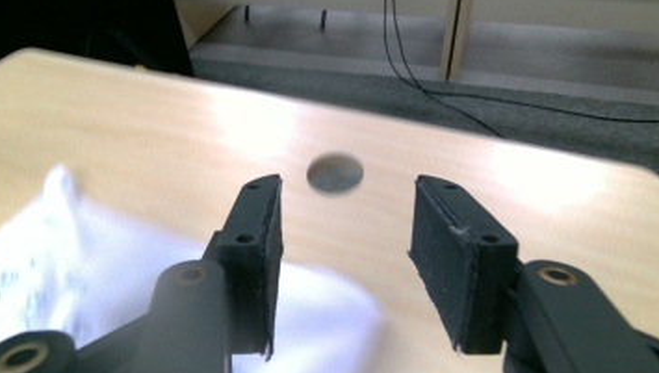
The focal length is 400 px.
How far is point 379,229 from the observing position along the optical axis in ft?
1.009

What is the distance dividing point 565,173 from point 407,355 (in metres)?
0.199

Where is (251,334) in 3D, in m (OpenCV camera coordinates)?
(-0.015, 0.029, 0.077)

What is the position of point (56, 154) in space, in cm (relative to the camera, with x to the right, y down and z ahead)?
(-28.0, -3.2, 39.8)

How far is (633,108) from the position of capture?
1362mm

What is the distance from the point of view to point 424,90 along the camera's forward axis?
1509mm

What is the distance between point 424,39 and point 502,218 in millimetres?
1567

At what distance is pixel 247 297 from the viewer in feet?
0.247

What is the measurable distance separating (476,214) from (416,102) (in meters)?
1.441

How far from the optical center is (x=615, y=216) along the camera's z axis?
299 millimetres

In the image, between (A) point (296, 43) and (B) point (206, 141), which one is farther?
(A) point (296, 43)

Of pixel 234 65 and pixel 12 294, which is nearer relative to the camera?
pixel 12 294

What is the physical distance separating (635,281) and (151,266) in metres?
0.335

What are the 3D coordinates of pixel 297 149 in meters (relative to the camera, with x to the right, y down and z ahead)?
(-0.029, -0.034, 0.372)

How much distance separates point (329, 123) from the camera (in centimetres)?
39.3

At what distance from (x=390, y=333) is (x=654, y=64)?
175.9 cm

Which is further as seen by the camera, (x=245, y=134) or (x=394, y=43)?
(x=394, y=43)

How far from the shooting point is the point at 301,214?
32.3 cm

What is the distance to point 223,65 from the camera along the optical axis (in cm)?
173.6

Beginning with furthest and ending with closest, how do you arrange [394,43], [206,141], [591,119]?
[394,43] > [591,119] > [206,141]

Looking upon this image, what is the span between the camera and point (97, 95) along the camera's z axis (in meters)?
0.462

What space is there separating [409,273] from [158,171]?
9.59 inches

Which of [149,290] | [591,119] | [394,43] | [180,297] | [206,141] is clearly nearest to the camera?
[180,297]
